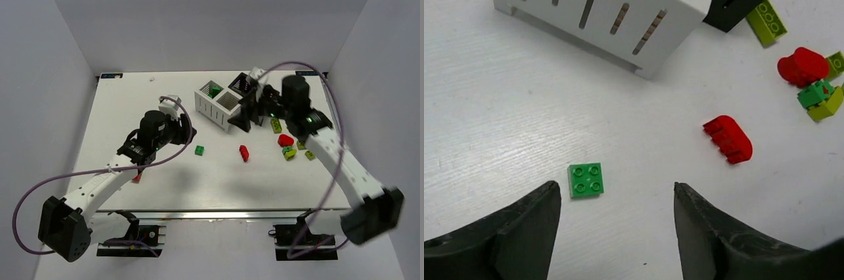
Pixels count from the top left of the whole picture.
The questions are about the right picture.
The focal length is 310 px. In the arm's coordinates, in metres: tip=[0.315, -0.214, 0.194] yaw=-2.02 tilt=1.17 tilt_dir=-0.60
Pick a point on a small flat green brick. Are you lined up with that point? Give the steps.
Small flat green brick: at (586, 180)
Spot straight below the gripper: (561, 214)
Gap right in the picture ≈ 0.021 m
Gap up in the picture ≈ 0.032 m
Picture right, in the arm's axes = (cos(yaw), sin(yaw)) = (cos(-2.02), sin(-2.02)) = (-0.434, -0.901)
Picture up, in the arm's axes = (-sin(yaw), cos(yaw)) = (0.901, -0.434)
Move = gap right × picture right + gap up × picture up = 0.021 × (-0.434, -0.901) + 0.032 × (0.901, -0.434) = (0.020, -0.033) m
Goal = tip + move = (0.315, -0.214) + (0.020, -0.033) = (0.335, -0.247) m
Length of the move = √(0.020² + (-0.033)²) = 0.039 m
Lined up (within 0.02 m)? 0.039 ≥ 0.02, so no
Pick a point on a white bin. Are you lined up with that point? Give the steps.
White bin: at (593, 0)
Spot straight below the gripper: (561, 214)
Gap right in the picture ≈ 0.004 m
Gap up in the picture ≈ 0.186 m
Picture right, in the arm's axes = (cos(yaw), sin(yaw)) = (cos(-2.02), sin(-2.02)) = (-0.434, -0.901)
Picture up, in the arm's axes = (-sin(yaw), cos(yaw)) = (0.901, -0.434)
Move = gap right × picture right + gap up × picture up = 0.004 × (-0.434, -0.901) + 0.186 × (0.901, -0.434) = (0.166, -0.084) m
Goal = tip + move = (0.315, -0.214) + (0.166, -0.084) = (0.481, -0.298) m
Length of the move = √(0.166² + (-0.084)²) = 0.186 m
Lined up (within 0.02 m)? 0.186 ≥ 0.02, so no
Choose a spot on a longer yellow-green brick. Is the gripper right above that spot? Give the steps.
Longer yellow-green brick: at (766, 22)
Spot straight below the gripper: (561, 214)
Gap right in the picture ≈ 0.268 m
Gap up in the picture ≈ 0.276 m
Picture right, in the arm's axes = (cos(yaw), sin(yaw)) = (cos(-2.02), sin(-2.02)) = (-0.434, -0.901)
Picture up, in the arm's axes = (-sin(yaw), cos(yaw)) = (0.901, -0.434)
Move = gap right × picture right + gap up × picture up = 0.268 × (-0.434, -0.901) + 0.276 × (0.901, -0.434) = (0.132, -0.361) m
Goal = tip + move = (0.315, -0.214) + (0.132, -0.361) = (0.447, -0.575) m
Length of the move = √(0.132² + (-0.361)²) = 0.384 m
Lined up (within 0.02 m)? 0.384 ≥ 0.02, so no
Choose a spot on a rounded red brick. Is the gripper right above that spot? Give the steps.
Rounded red brick: at (729, 139)
Spot straight below the gripper: (561, 214)
Gap right in the picture ≈ 0.186 m
Gap up in the picture ≈ 0.091 m
Picture right, in the arm's axes = (cos(yaw), sin(yaw)) = (cos(-2.02), sin(-2.02)) = (-0.434, -0.901)
Picture up, in the arm's axes = (-sin(yaw), cos(yaw)) = (0.901, -0.434)
Move = gap right × picture right + gap up × picture up = 0.186 × (-0.434, -0.901) + 0.091 × (0.901, -0.434) = (0.001, -0.207) m
Goal = tip + move = (0.315, -0.214) + (0.001, -0.207) = (0.316, -0.421) m
Length of the move = √(0.001² + (-0.207)²) = 0.207 m
Lined up (within 0.02 m)? 0.207 ≥ 0.02, so no
